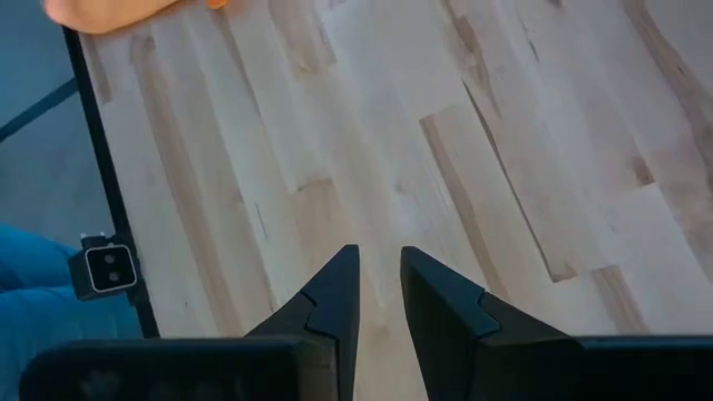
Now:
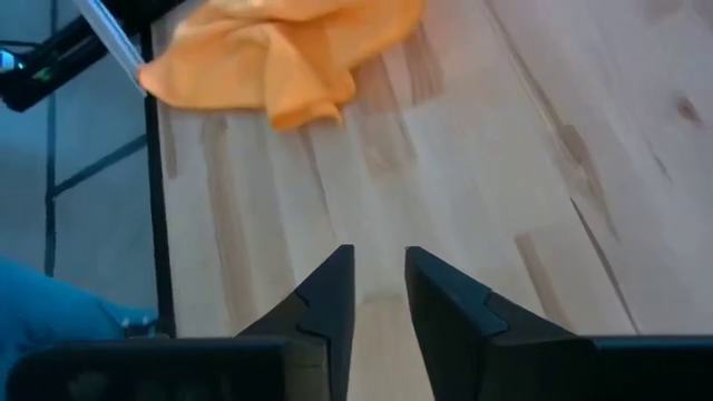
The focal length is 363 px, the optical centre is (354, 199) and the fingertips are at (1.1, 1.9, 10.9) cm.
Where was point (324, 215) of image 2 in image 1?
[257, 117]
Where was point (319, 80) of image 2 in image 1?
out of view
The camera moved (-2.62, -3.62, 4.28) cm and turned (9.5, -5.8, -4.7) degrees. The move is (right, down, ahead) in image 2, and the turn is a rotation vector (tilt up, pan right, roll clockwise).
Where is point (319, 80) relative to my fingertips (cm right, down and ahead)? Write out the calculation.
Same point in image 1: out of view, so can't triangulate
Depth by eye ≈ 33.3 cm
Right of the camera = (x - centre x) · depth / focal length = (319 - 354) · 33.3 / 363 = -3.2 cm
Down from the camera = (y - centre y) · depth / focal length = (80 - 199) · 33.3 / 363 = -10.9 cm
From the fingertips = (right, down, depth) - fingertips = (-3.2, -10.9, 33.3) - (1.1, 1.9, 10.9) = (-4.3, -12.8, 22.4) cm
Between the fingers? no
